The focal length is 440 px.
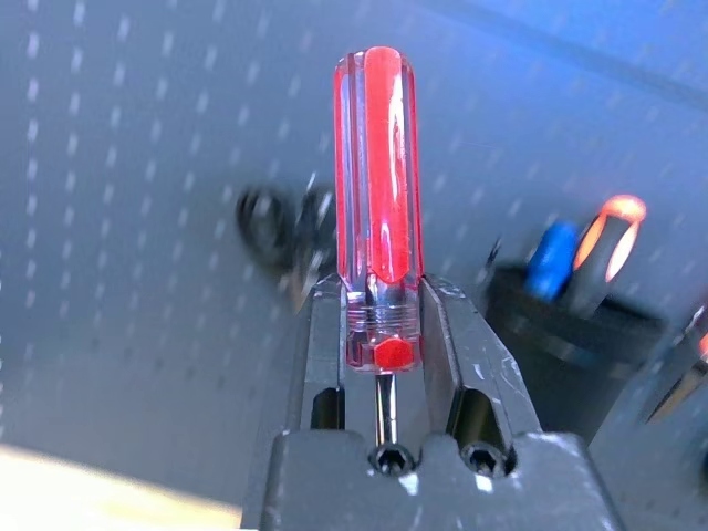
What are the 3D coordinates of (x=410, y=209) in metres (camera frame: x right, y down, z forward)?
(0.016, -0.015, 0.117)

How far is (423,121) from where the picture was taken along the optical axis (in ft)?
0.803

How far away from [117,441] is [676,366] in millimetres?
432

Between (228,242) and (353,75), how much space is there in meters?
0.183

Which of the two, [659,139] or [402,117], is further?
[659,139]

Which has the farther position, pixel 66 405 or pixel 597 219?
pixel 66 405

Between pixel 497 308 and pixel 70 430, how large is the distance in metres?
0.353

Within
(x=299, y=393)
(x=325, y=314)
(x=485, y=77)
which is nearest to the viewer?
(x=299, y=393)

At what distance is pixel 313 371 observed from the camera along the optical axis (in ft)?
0.272

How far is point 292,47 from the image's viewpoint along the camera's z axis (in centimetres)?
23.2

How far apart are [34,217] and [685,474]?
0.513m

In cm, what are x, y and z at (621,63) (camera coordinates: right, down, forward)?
(14.3, -10.7, 22.9)

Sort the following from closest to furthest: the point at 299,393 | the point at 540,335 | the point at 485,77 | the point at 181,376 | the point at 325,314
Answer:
the point at 299,393 < the point at 325,314 < the point at 540,335 < the point at 485,77 < the point at 181,376

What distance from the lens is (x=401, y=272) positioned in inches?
4.48

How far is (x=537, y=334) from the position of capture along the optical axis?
18.8 centimetres

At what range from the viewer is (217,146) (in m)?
0.256

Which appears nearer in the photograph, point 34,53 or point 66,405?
point 34,53

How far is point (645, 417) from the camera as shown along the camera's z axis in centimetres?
32.2

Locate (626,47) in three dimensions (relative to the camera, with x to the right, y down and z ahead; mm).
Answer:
(144, -114, 226)

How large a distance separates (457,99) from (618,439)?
0.938 ft

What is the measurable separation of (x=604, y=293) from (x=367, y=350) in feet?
0.572

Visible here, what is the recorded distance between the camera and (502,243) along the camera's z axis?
272 millimetres

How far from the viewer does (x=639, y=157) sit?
24.7 cm
